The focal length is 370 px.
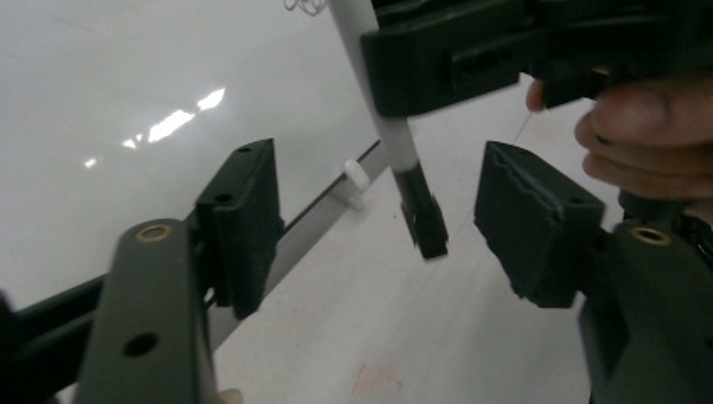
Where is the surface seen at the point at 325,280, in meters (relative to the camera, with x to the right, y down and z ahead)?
(-0.020, 0.050, 0.234)

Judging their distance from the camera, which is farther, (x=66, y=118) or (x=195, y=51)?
(x=195, y=51)

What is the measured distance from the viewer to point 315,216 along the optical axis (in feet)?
0.87

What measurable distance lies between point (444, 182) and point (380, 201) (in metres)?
0.06

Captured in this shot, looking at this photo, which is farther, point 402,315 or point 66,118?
point 402,315

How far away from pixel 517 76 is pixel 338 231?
18.0 cm

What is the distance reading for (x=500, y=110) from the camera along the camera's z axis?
0.39m

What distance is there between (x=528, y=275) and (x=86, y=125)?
18.7cm

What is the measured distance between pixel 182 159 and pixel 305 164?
2.89 inches

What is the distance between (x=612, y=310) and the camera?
7.0 cm

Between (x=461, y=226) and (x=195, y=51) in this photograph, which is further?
(x=461, y=226)

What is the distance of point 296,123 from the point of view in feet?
0.77

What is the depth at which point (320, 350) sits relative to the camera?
20.5 cm

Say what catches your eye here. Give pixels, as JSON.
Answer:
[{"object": "marker", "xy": [396, 127]}]

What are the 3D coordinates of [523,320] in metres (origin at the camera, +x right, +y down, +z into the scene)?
(0.109, 0.077, 0.236)

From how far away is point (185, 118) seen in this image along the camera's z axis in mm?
191

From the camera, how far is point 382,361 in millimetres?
206

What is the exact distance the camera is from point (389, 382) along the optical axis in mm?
199
